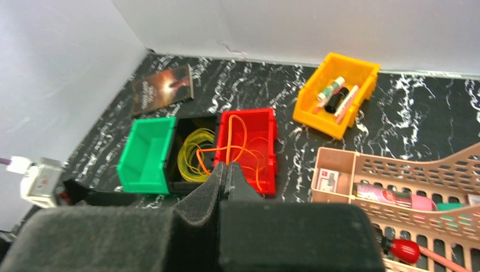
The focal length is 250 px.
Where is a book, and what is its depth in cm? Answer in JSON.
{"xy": [164, 89], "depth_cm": 78.3}
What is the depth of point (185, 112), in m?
0.720
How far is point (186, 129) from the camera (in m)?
0.618
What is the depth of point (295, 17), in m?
0.613
